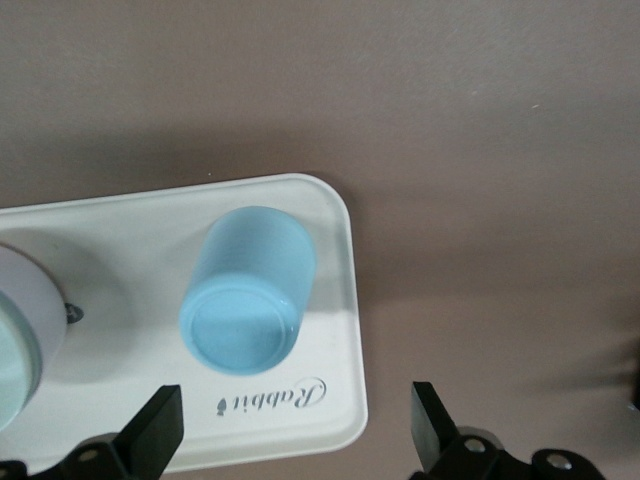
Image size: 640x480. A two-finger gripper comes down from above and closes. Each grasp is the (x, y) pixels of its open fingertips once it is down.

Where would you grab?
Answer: [[174, 272], [321, 304]]

